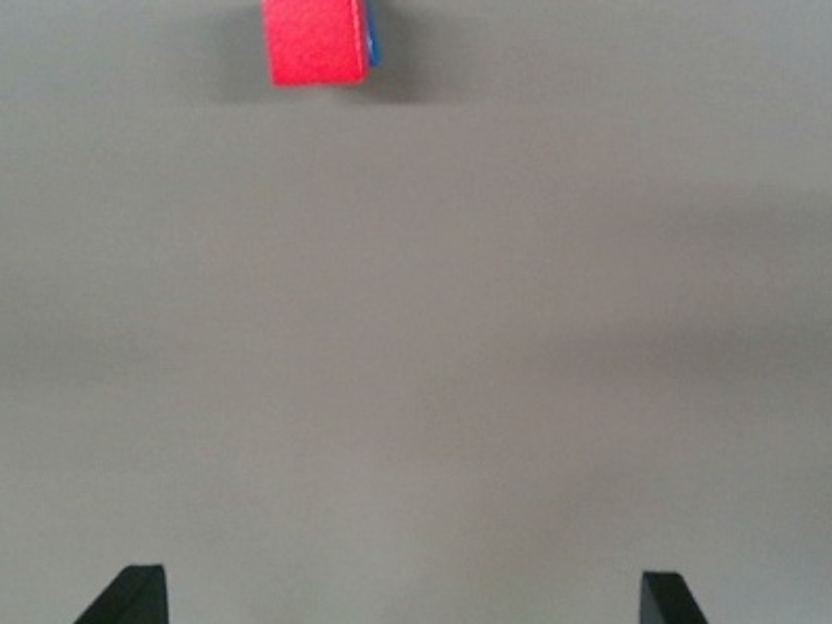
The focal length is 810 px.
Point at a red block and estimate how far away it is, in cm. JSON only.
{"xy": [315, 23], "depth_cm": 42.1}
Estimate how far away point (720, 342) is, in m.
0.59
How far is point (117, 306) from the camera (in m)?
0.57
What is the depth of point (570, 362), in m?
0.60
